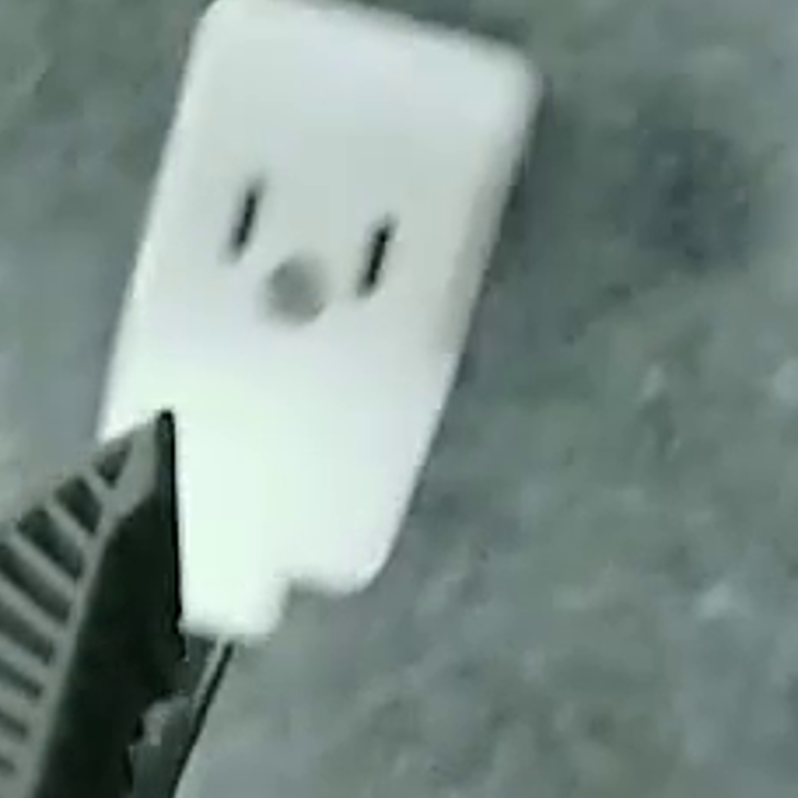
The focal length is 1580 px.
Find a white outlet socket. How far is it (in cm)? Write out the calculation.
Position in the image: (344, 148)
Opposite edges: (215, 636), (381, 10)
Span in pixels = sqrt((381 - 215)^2 + (636 - 10)^2) = 648 px
Physical span ≈ 6.2 cm
Depth = focal length * physical span / span in pixels = 1580 * 6.2 / 648 = 15.1 cm
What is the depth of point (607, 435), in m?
0.16
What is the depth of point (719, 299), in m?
0.15
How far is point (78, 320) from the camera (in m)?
0.17
